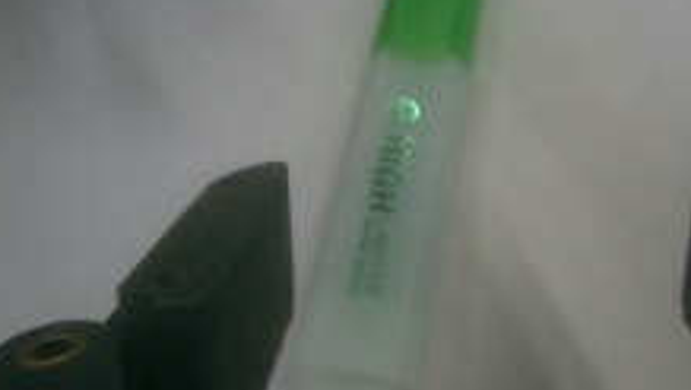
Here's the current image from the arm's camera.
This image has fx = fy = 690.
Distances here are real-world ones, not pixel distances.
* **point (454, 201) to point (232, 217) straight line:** 8.5 centimeters
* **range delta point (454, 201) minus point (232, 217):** 7.5 centimeters
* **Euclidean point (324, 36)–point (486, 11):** 4.4 centimeters
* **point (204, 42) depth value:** 18.9 centimeters
